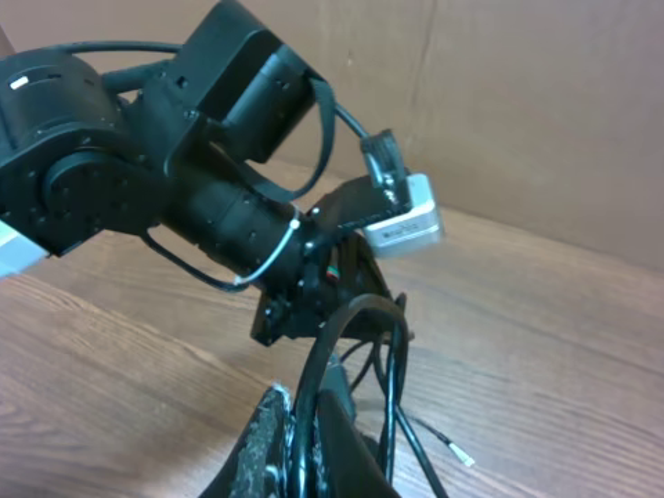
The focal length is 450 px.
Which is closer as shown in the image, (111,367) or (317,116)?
(111,367)

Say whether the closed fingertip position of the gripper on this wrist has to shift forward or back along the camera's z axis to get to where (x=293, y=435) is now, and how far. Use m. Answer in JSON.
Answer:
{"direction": "back", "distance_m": 0.018}

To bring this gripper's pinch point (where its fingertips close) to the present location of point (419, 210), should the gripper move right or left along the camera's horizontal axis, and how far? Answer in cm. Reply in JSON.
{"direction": "right", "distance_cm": 5.3}

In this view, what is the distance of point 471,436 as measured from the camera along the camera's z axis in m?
0.554

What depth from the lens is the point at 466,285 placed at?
0.674 m

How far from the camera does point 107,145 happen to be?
18.6 cm

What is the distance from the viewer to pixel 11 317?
0.637m

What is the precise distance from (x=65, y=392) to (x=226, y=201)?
48.9 centimetres

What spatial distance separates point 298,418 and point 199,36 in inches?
7.90

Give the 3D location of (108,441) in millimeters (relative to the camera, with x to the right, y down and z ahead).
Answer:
(-278, 240, 543)

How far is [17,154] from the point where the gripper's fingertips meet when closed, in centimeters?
15.5

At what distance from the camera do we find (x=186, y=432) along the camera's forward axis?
0.551 m

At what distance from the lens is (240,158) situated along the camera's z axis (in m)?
0.243

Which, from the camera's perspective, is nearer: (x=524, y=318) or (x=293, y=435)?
(x=293, y=435)

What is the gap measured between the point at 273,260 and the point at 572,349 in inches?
20.46

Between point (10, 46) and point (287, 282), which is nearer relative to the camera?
point (287, 282)

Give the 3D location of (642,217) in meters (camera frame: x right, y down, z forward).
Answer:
(0.429, -0.043, 0.637)

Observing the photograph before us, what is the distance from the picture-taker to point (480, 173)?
0.684 metres

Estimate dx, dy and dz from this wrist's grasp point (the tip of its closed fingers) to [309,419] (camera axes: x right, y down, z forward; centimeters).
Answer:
(0.0, -0.4, -1.4)

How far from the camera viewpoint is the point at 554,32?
19.56 inches

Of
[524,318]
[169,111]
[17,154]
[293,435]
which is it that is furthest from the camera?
[524,318]

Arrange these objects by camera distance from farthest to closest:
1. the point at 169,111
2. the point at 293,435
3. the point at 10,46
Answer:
the point at 10,46 → the point at 169,111 → the point at 293,435

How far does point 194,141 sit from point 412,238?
0.444 feet

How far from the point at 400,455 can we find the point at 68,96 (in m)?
0.510

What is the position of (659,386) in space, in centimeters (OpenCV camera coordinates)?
(41.8, 17.6, 59.1)

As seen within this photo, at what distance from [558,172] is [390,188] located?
0.476m

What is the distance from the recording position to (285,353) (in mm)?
611
